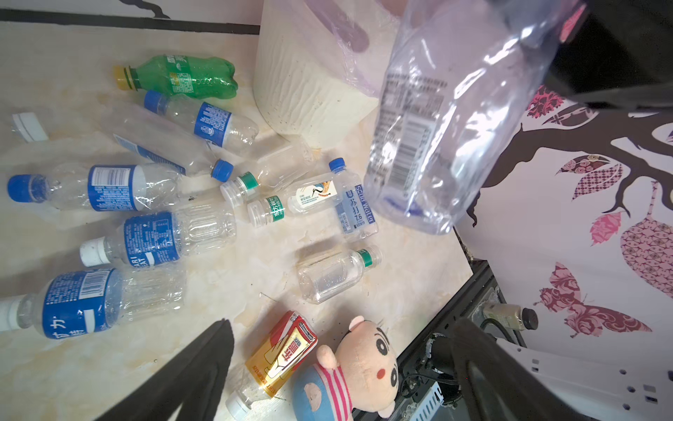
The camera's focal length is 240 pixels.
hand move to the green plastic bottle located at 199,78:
Left 218 millimetres, up 83 millimetres, forward 356 millimetres
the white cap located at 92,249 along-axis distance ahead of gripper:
160 millimetres
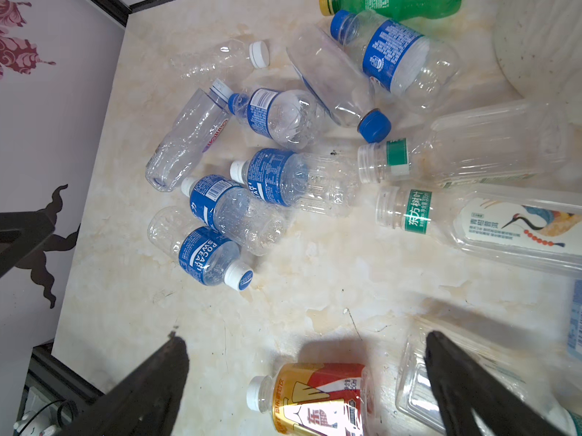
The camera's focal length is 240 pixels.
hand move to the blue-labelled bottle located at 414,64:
Right 109 millimetres, up 96 millimetres, forward 209 millimetres
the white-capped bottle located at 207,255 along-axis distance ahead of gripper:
179 millimetres
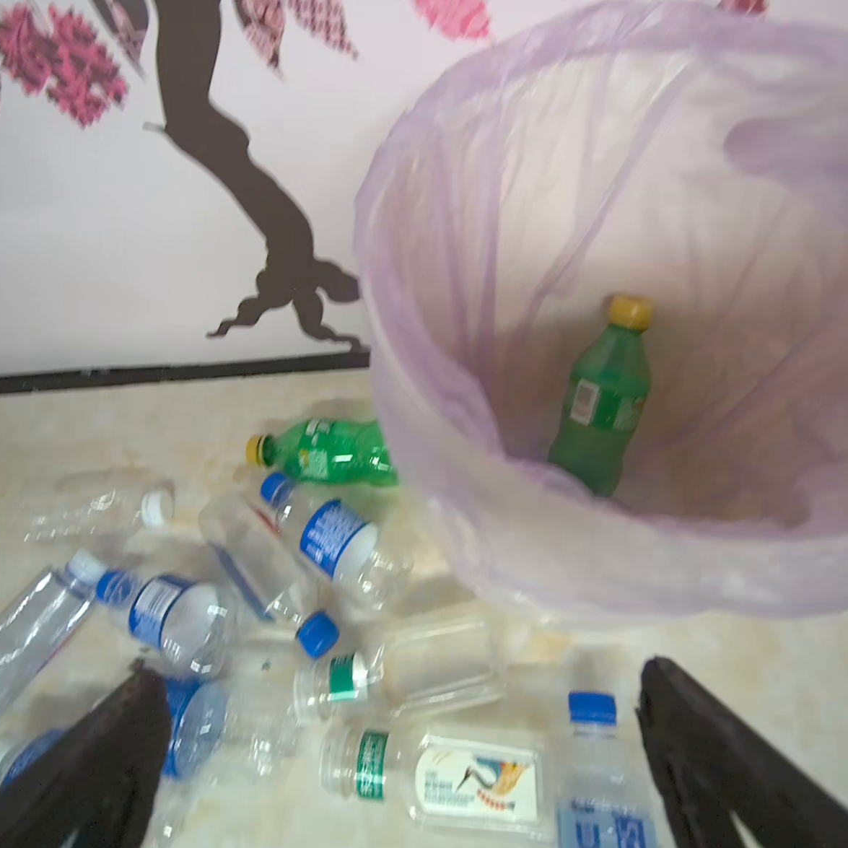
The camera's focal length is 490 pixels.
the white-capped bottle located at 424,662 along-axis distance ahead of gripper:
210 millimetres
